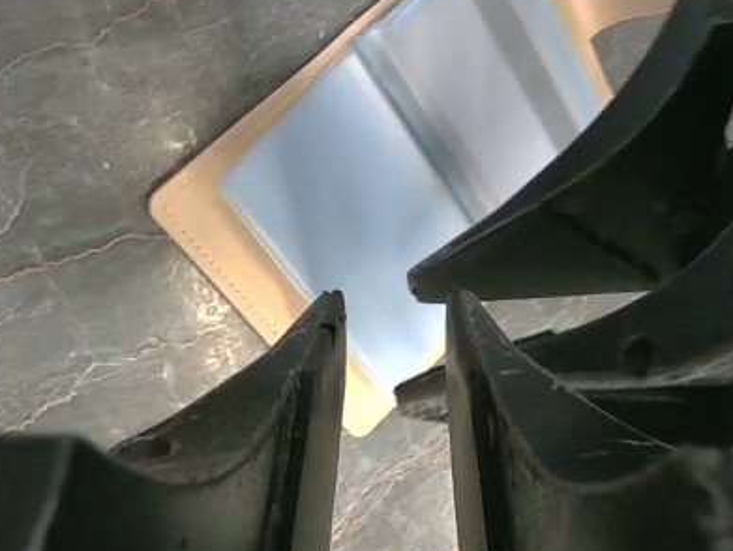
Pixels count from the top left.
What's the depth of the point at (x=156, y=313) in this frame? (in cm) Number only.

20.5

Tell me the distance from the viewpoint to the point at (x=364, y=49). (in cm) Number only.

21.4

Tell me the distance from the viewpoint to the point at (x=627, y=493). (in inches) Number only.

1.6

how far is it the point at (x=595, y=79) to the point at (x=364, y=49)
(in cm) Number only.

10.1

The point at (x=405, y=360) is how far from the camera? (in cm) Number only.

24.6

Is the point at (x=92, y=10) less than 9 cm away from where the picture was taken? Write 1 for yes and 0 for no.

0

